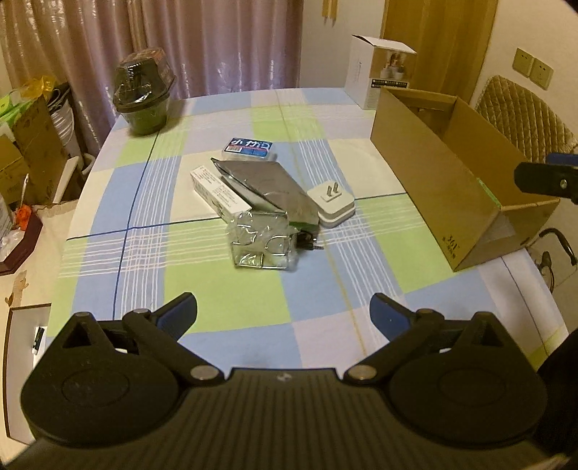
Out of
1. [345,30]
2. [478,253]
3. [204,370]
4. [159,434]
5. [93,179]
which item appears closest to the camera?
[159,434]

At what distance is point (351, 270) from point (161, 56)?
58.9cm

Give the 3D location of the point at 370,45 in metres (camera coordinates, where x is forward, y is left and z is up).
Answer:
(0.514, -0.202, 0.449)

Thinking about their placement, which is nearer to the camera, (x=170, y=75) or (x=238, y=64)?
(x=170, y=75)

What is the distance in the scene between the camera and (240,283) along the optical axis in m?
0.328

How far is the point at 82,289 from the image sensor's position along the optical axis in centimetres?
30.1

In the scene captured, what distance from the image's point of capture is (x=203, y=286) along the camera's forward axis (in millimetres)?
322

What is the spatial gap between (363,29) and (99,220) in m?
0.913

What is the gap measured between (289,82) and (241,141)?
125.9cm

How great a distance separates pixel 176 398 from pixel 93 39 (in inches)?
57.36

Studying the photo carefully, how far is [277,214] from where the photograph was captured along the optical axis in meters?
0.312

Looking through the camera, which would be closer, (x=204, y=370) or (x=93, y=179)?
(x=204, y=370)

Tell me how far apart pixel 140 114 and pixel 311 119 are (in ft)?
1.258

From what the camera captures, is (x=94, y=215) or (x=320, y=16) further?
(x=320, y=16)

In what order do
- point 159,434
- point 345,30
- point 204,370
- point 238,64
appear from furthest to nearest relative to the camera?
point 238,64
point 345,30
point 204,370
point 159,434

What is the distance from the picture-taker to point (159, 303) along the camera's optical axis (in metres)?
0.302

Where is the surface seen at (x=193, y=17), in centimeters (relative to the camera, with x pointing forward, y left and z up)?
(95.3, 46.1, 105.7)

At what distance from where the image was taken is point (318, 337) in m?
0.289

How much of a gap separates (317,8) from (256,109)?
81.3 cm

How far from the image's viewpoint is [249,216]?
1.017 ft

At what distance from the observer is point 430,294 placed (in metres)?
0.323

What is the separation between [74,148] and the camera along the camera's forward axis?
1060mm

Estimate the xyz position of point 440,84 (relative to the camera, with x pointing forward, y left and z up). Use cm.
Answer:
(77.9, -57.8, 55.6)
